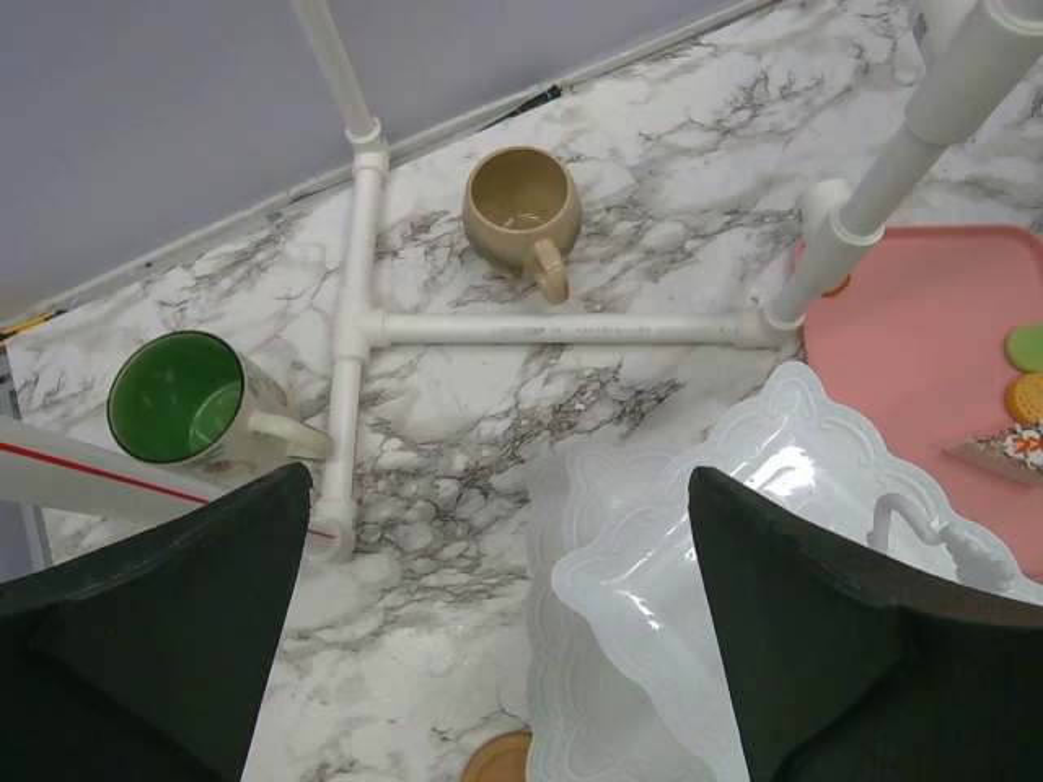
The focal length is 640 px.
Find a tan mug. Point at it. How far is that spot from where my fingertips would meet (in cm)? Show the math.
Where the fingertips would meet: at (497, 480), depth ≈ 14.9 cm
Tan mug: at (523, 215), depth ≈ 57.0 cm
Ahead = object depth − fingertip depth = 57.0 − 14.9 = 42.1 cm
Right of the fingertips ≈ 0.4 cm
Down from the fingertips ≈ -18.2 cm
Straight-line distance = √(ahead² + right² + down²) = √(42.1² + 0.4² + (-18.2)²) = 45.9 cm
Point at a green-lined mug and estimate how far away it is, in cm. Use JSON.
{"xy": [193, 408], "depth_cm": 51.5}
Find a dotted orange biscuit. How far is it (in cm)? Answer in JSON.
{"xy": [1019, 395], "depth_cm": 51.6}
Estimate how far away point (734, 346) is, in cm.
55.8
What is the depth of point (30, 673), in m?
0.07
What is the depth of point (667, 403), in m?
0.55
